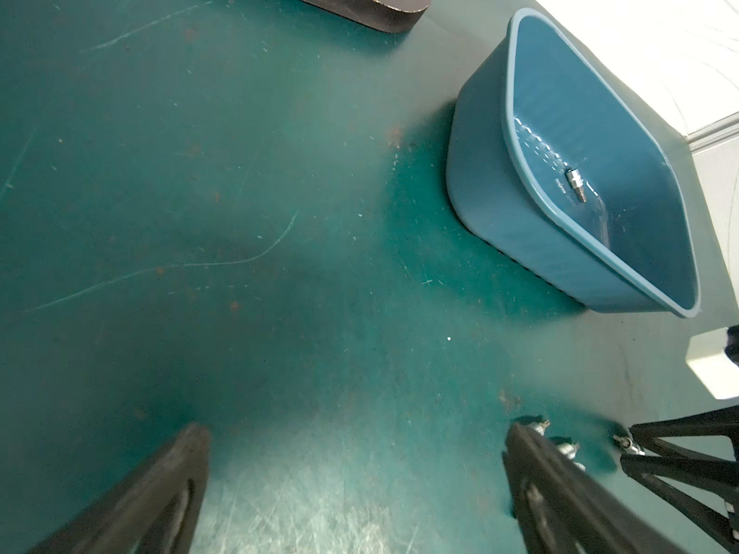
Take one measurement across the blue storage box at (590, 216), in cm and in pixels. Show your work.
Real size ≈ 22.0 cm
Edges: (469, 79), (679, 316)
Size in pixels = √((679 - 469)² + (316 - 79)²) = 317 px
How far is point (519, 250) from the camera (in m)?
0.219
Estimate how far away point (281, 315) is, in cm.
14.7
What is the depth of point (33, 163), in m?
0.115
